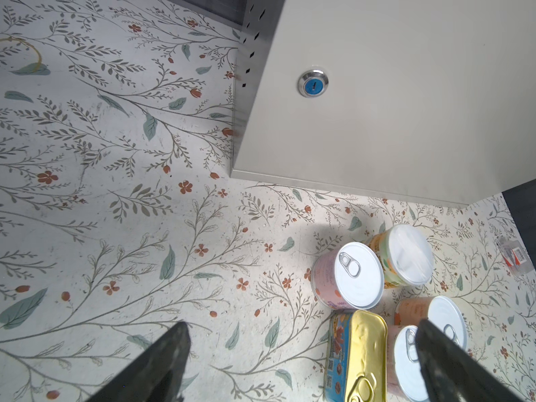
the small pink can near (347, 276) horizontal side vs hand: Right.
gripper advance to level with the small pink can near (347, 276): 14.7 cm.
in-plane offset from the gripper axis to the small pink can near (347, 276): Right 5.8 cm, down 11.0 cm.
